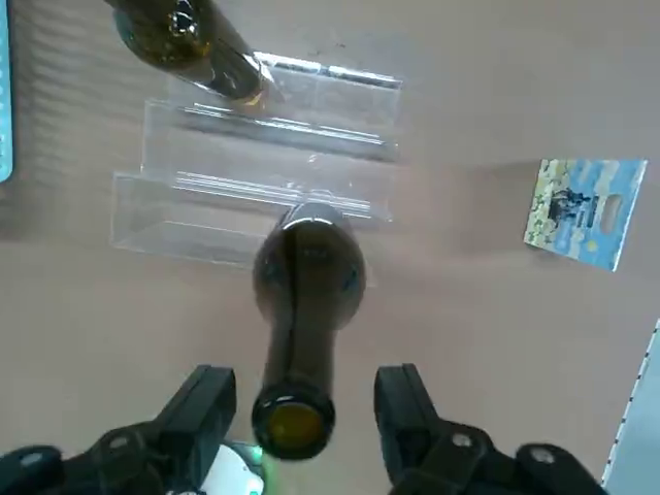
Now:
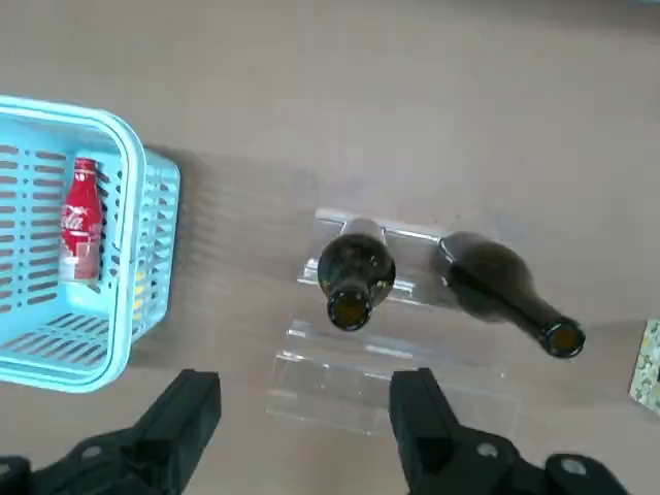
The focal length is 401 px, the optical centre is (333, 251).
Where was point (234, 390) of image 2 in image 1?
[103, 259]
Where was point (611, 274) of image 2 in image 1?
[504, 109]
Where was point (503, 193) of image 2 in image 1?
[389, 15]
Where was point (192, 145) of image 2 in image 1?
out of view
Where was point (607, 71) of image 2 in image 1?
out of view
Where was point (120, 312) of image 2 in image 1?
out of view
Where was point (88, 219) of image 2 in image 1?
out of view
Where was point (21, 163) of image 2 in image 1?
out of view
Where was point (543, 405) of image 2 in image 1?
[440, 257]
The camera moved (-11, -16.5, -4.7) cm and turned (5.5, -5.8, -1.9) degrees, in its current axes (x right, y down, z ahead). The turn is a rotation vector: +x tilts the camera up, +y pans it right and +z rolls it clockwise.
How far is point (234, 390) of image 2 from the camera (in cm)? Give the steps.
In image 1: (103, 259)
Lens distortion: small
Corrected for the turn = (103, 259) rotated by (-5.5, 5.8, 1.9) degrees = (152, 290)
Parallax in y = 290 - 390 = -100 px
Pixels from centre = 290 - 251 = 39 px
Depth = (focal length × move down - pixels from centre × move ahead) / parallax = (401 × (-16.5) - 39 × (-4.7)) / (-100) = (-6616.5 - (-183.3)) / (-100) = -6433.2 / (-100) = 64.3 cm
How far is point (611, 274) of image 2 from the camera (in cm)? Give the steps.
In image 1: (504, 109)
Lens distortion: small
Corrected for the turn = (504, 109) rotated by (-5.5, 5.8, 1.9) degrees = (553, 152)
Parallax in y = 152 - 274 = -122 px
Pixels from centre = 152 - 251 = -99 px
Depth = (focal length × move down - pixels from centre × move ahead) / parallax = (401 × (-16.5) - (-99) × (-4.7)) / (-122) = (-6616.5 - 465.3) / (-122) = -7081.8 / (-122) = 58.0 cm
